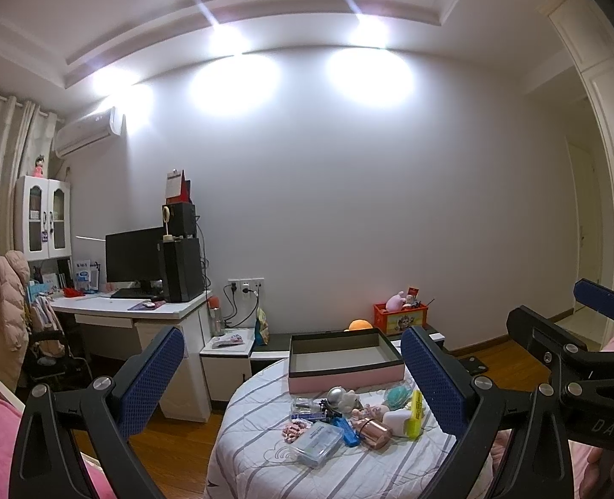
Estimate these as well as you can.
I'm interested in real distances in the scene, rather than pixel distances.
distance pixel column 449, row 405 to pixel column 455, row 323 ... 2.08 m
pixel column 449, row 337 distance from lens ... 1.75 m
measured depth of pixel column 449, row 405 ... 0.07 m
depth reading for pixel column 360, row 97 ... 1.65 m
